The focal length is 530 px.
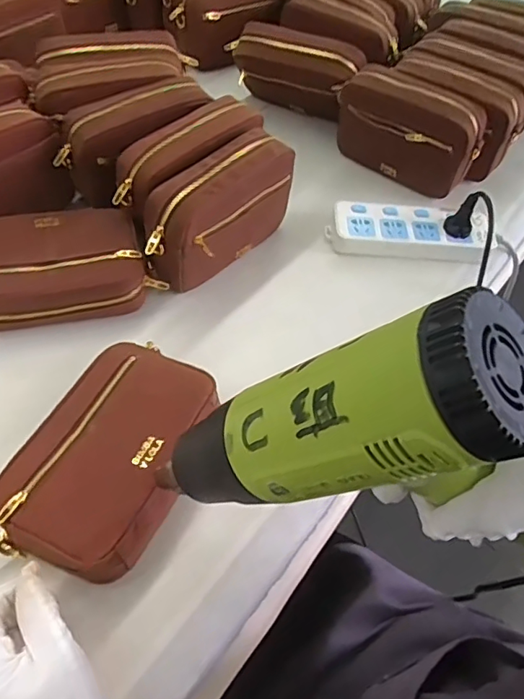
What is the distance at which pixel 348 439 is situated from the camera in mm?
228

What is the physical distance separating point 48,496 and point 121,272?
23.9 centimetres

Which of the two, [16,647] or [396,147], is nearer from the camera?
[16,647]

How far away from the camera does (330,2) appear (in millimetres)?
768

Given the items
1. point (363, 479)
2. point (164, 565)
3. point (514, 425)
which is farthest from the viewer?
point (164, 565)

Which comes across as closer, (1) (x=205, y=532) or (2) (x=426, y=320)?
(2) (x=426, y=320)

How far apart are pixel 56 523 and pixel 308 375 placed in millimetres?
257

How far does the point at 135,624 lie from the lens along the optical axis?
1.334 ft

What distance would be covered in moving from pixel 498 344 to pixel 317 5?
0.74 metres

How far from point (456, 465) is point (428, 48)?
704 millimetres

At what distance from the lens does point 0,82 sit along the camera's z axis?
620 mm

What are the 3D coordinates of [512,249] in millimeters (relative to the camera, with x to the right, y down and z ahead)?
(321, -128, 674)

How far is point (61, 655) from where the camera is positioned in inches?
13.16

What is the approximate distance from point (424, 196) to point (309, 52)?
0.25m

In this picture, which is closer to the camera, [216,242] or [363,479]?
[363,479]

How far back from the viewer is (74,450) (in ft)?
1.41

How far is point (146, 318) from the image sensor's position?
0.59m

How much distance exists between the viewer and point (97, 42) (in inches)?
27.51

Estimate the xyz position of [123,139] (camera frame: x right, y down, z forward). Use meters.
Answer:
(-0.155, -0.234, 0.587)

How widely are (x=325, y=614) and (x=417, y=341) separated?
1.582 ft

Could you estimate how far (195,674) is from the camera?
39.9 cm

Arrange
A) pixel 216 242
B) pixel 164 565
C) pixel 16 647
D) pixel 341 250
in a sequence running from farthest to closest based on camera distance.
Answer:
pixel 341 250 → pixel 216 242 → pixel 164 565 → pixel 16 647

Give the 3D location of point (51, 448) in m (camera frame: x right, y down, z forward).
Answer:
(-0.172, 0.081, 0.432)
